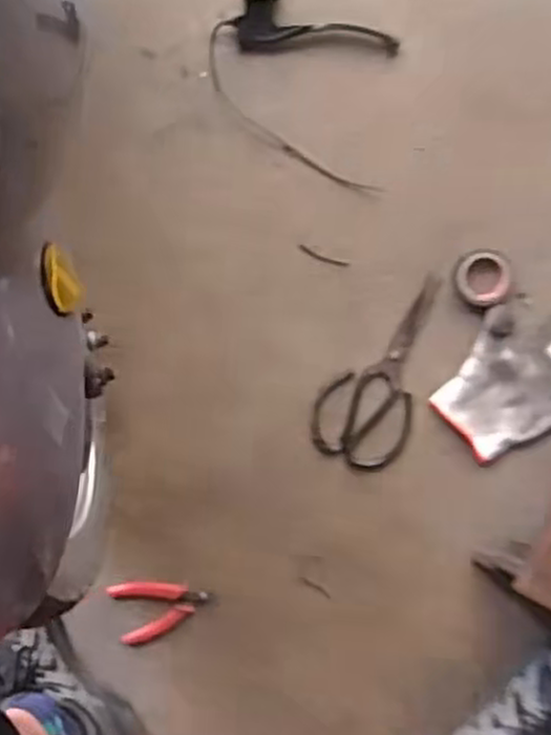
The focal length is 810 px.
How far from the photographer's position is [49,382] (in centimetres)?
51.7

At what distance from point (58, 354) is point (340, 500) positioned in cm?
48.4

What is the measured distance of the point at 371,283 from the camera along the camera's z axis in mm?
905

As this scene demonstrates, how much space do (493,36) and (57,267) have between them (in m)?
0.595

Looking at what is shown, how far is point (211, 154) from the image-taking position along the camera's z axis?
2.867ft

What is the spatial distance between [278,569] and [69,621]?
255mm

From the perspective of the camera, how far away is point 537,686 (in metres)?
0.899

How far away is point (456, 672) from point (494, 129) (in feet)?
1.957

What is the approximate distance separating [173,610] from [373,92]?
2.054 ft

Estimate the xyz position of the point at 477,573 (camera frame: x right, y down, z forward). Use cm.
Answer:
(22.2, 23.0, 92.5)

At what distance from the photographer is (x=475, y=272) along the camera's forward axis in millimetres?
900

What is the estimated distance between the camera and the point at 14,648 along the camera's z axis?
871mm

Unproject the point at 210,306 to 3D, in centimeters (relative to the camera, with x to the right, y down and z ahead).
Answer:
(-7.4, -6.8, 90.6)

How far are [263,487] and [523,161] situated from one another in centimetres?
45.2

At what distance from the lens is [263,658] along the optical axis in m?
0.948

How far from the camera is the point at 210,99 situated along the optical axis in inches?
34.50

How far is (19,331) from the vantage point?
19.52 inches

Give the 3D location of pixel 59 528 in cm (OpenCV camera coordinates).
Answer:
(-14.1, 10.5, 51.5)
